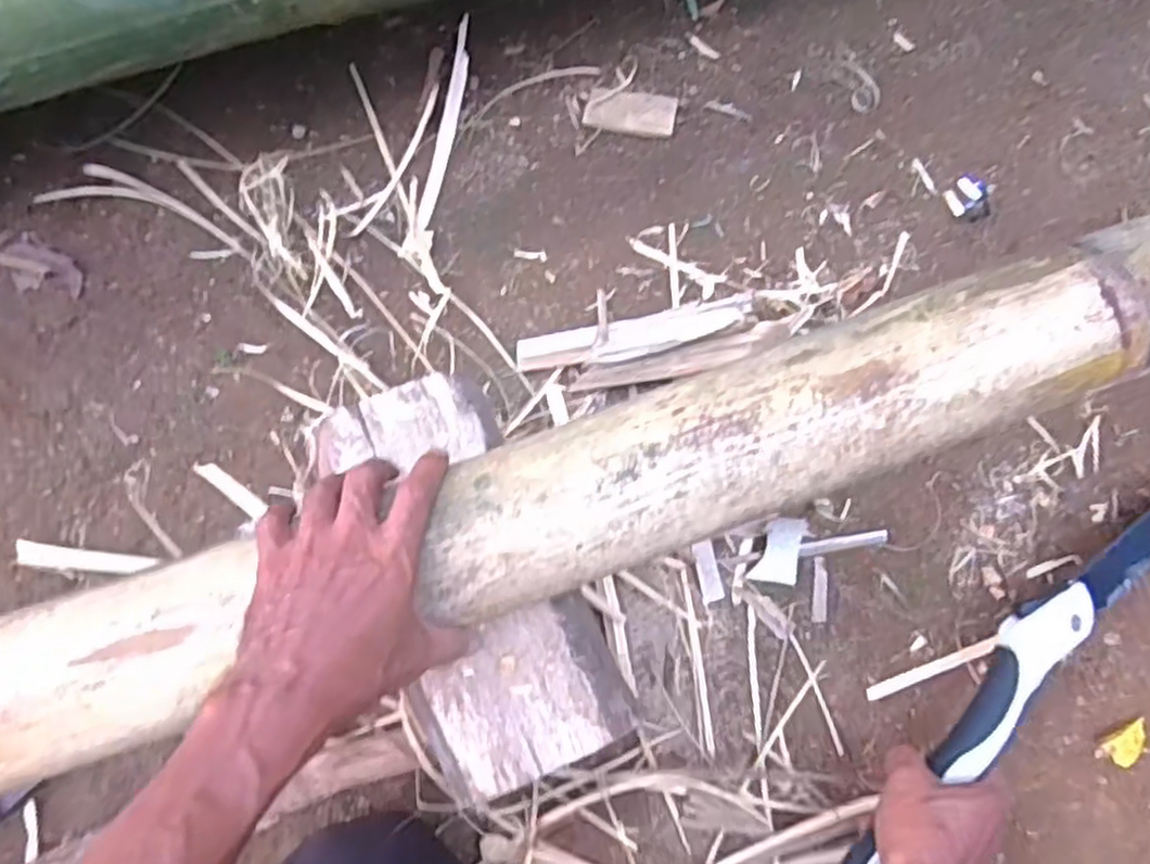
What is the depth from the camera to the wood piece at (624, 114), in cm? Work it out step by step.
Edges: (584, 106), (675, 119)
Physical size across the line of sight ≈ 8.6 cm
Size in the image = √((675 − 584)² + (119 − 106)²) = 92 px
Focal length ≈ 790 px
Distance = focal length × physical size / size in the image = 790 × 8.6 / 92 = 73.8 cm
